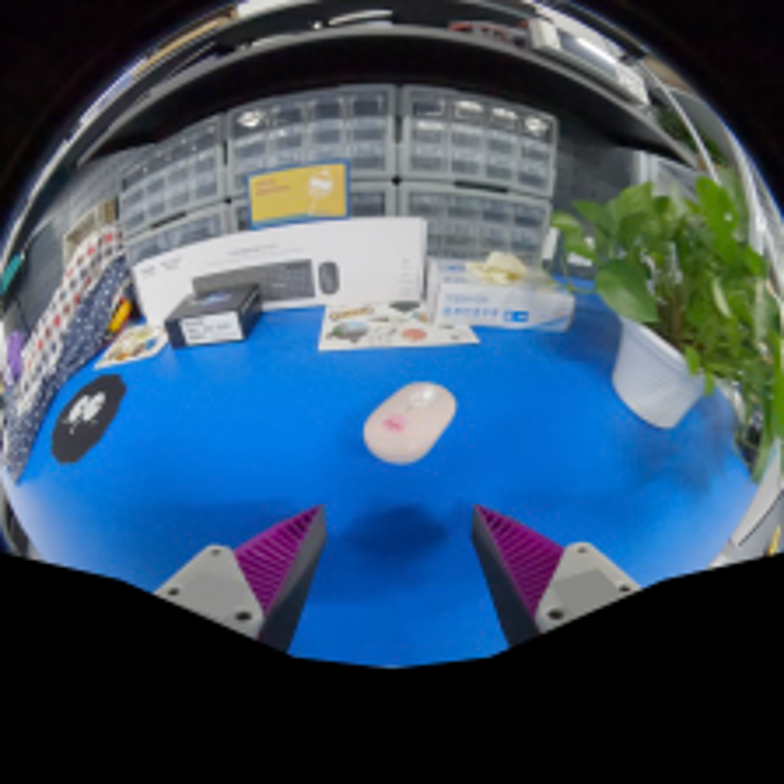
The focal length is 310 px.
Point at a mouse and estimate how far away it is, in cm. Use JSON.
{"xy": [411, 421], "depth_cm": 24.6}
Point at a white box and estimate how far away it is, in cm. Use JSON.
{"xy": [456, 295], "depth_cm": 40.1}
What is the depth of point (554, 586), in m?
0.071
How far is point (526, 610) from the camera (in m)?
0.064
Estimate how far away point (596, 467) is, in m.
0.241
